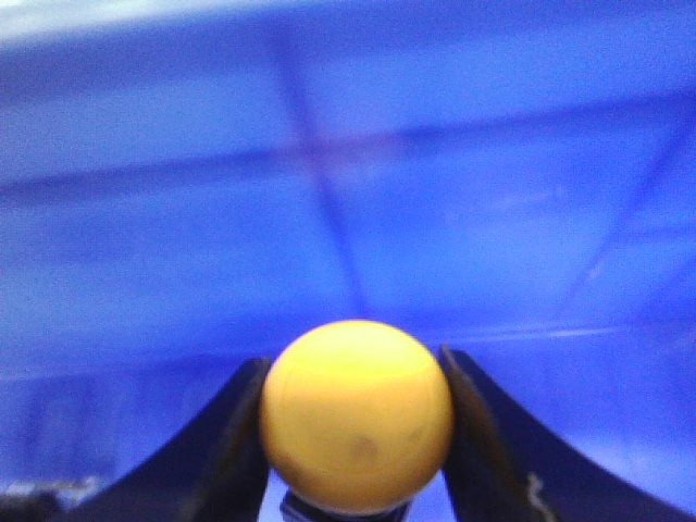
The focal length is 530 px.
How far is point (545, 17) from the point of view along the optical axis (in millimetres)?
75

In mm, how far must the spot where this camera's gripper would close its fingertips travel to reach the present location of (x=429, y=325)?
78

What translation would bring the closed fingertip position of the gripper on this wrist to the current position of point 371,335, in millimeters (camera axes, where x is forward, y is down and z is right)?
(-13, -15, 2)

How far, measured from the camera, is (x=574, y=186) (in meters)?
0.11

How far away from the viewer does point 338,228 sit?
122mm

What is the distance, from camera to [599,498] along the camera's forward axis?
0.210 ft

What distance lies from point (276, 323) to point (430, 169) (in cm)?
9.2

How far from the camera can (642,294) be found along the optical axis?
17.2 centimetres

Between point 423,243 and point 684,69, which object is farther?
point 423,243

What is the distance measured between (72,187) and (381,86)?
0.06 meters

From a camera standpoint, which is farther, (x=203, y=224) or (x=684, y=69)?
(x=203, y=224)

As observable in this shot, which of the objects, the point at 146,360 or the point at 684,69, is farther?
the point at 146,360

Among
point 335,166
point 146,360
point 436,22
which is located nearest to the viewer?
point 436,22

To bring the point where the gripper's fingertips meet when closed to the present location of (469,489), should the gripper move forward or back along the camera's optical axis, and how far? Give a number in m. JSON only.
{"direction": "back", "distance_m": 0.022}

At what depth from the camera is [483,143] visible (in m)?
0.10

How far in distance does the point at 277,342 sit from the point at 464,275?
0.08m

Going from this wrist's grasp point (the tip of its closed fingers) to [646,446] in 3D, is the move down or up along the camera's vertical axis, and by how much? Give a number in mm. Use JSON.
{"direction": "down", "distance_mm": 35}

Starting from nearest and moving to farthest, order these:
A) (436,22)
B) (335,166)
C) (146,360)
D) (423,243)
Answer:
1. (436,22)
2. (335,166)
3. (423,243)
4. (146,360)

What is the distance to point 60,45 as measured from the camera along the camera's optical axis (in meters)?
0.07

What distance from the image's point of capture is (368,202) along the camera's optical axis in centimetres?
11.3

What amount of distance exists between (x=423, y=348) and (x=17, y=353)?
0.16 m

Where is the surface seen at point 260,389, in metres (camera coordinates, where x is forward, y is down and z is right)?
(0.099, 0.026, -0.016)

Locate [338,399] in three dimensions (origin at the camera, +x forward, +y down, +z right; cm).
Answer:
(9.6, 2.7, -0.1)

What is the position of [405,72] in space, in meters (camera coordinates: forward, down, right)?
(0.081, -0.027, 0.009)

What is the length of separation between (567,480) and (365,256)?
7.6 cm

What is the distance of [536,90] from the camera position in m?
0.09

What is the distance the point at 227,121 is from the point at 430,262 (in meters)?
0.07
